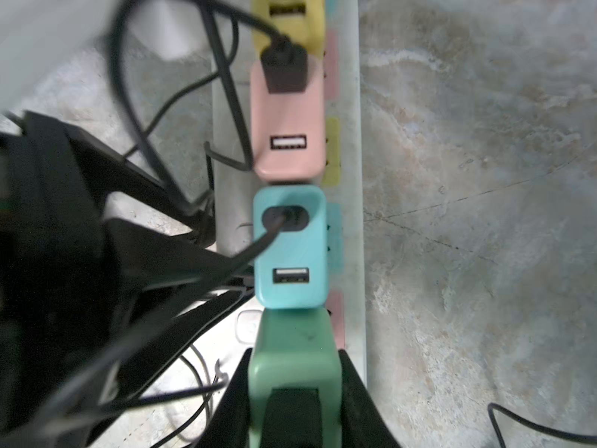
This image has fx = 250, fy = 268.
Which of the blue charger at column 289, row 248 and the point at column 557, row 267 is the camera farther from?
the point at column 557, row 267
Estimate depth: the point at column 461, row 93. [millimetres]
167 millimetres
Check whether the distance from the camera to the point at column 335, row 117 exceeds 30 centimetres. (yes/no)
no
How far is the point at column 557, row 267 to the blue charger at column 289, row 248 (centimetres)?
19.1 centimetres
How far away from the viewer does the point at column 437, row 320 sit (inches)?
6.6 inches
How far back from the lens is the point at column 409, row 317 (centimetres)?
16.7 centimetres
